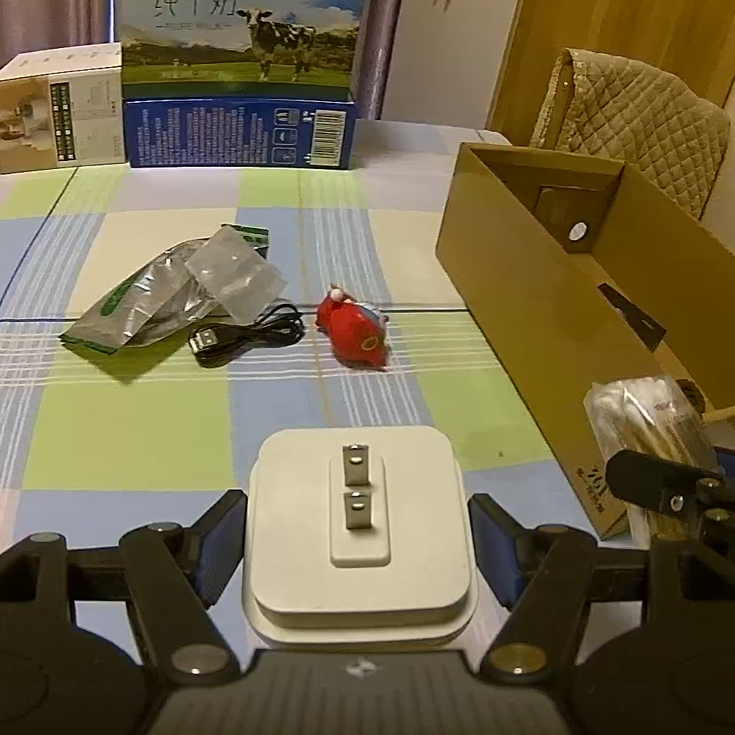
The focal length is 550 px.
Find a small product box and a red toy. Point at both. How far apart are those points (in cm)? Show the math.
Small product box: pixel (215, 131), depth ≈ 59.0 cm
Red toy: pixel (357, 328), depth ≈ 40.4 cm
Difference in the image plane ≈ 30.7 cm
Depth difference = 59.0 − 40.4 = 18.6 cm
Total distance = √(difference in the image plane² + depth difference²) = √(30.7² + 18.6²) = 35.9 cm
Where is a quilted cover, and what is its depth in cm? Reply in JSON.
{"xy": [631, 111], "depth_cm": 77.9}
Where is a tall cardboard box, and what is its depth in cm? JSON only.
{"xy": [547, 240], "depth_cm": 35.9}
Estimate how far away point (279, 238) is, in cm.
53.6
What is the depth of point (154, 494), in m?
0.324
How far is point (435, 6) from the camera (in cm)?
104.5
